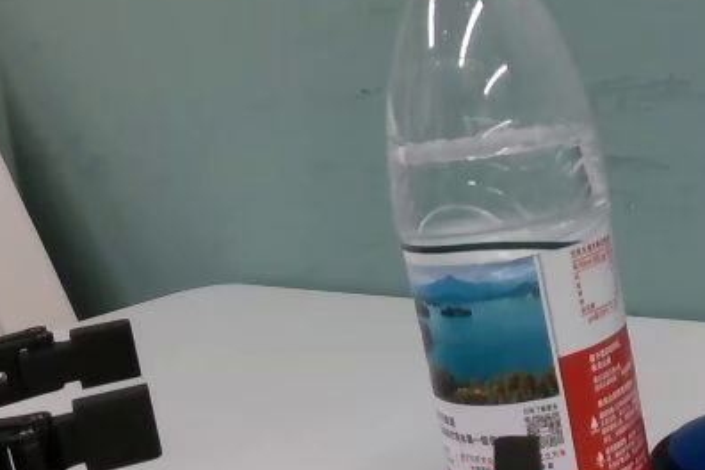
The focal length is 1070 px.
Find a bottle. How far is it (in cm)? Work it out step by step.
Pixel: (499, 189)
Opposite edges: (402, 245), (608, 212)
Size in the image = √((608 − 402)² + (245 − 212)²) = 209 px
Actual size ≈ 6.0 cm
Distance from the camera = focal length × actual size / size in the image = 1070 × 6.0 / 209 = 30.7 cm
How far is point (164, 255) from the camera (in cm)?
109.4
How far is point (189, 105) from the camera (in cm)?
97.5
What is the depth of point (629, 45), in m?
0.616
